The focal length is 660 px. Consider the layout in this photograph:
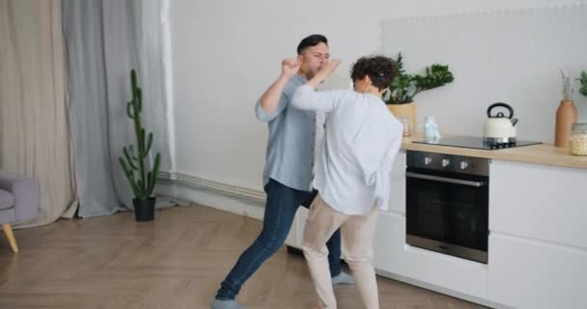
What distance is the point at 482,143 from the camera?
3359mm

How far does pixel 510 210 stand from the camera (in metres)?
3.04

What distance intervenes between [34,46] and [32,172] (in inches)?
39.0

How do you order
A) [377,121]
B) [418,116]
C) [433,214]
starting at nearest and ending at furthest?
[377,121] → [433,214] → [418,116]

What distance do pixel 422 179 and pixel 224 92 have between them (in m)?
2.48

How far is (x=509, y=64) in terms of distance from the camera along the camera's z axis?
11.6 feet

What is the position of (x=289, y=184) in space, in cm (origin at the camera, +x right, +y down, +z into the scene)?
(-2, 13, 291)

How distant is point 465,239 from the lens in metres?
3.26

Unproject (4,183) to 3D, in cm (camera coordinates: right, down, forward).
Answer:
(-191, 19, 434)

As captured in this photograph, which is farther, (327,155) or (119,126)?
(119,126)

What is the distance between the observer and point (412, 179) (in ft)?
11.3

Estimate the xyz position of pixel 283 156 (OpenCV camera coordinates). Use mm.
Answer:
(-45, 11, 2896)

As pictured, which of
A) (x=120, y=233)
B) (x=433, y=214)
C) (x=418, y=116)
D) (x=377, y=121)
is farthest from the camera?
(x=120, y=233)

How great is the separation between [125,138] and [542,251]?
376 centimetres

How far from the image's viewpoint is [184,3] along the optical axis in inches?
227

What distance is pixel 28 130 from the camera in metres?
5.18

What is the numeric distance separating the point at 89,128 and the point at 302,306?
2.94 m

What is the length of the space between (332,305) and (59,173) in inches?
127

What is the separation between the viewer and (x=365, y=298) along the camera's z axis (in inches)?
113

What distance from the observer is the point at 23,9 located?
5039 millimetres

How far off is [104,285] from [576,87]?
2733 mm

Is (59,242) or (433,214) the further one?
(59,242)

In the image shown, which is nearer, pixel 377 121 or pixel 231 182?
pixel 377 121
